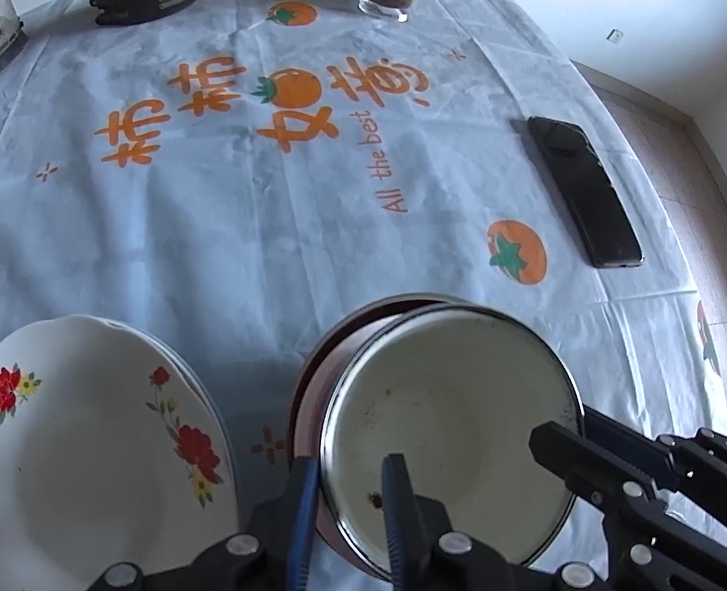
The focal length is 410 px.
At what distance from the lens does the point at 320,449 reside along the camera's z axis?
12.1cm

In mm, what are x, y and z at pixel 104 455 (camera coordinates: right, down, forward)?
(-135, 77, 164)

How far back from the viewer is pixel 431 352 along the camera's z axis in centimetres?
16.7

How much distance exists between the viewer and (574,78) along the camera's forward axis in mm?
420

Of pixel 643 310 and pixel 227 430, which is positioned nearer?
pixel 227 430

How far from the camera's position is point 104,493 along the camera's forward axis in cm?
15.8

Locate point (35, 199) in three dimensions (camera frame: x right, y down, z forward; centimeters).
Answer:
(-24.7, -8.8, 22.8)

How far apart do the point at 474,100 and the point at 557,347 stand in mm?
240

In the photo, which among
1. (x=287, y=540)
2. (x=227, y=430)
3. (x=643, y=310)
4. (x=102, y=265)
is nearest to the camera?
(x=287, y=540)

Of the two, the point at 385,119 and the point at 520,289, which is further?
the point at 385,119

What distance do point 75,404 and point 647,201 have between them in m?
0.524

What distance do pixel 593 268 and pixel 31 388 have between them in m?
0.399

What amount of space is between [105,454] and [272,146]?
0.750 ft

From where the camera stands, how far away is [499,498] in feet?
0.506

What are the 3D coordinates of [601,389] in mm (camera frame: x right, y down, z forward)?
(177, 62, 255)

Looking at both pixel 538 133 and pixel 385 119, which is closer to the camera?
pixel 385 119

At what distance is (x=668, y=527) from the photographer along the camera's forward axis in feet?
0.250

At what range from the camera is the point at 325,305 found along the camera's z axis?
0.236 metres

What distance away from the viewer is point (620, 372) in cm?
26.4

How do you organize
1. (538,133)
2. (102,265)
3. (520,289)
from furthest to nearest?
(538,133) → (520,289) → (102,265)

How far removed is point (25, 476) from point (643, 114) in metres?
3.247

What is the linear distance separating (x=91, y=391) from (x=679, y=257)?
521mm

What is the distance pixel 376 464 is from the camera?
0.530 feet
